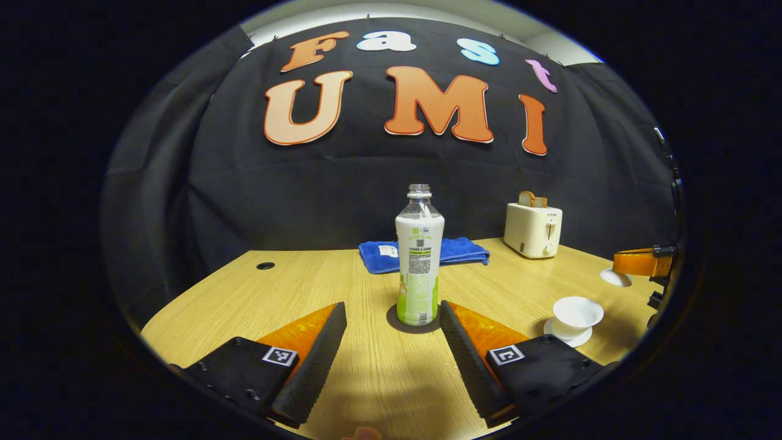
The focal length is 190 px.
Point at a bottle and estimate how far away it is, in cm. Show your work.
Position in the image: (419, 219)
Endpoints: (399, 254), (440, 254)
Size in pixels = 440 - 399 = 41 px
True size ≈ 5.0 cm
Depth = focal length * true size / size in pixels = 190 * 5.0 / 41 = 23.2 cm
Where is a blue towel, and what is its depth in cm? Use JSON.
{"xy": [460, 251], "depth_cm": 52.6}
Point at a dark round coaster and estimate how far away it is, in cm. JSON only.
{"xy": [408, 329], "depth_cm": 25.9}
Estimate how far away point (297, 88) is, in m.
0.455
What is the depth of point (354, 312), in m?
0.307
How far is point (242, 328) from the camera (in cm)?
21.3
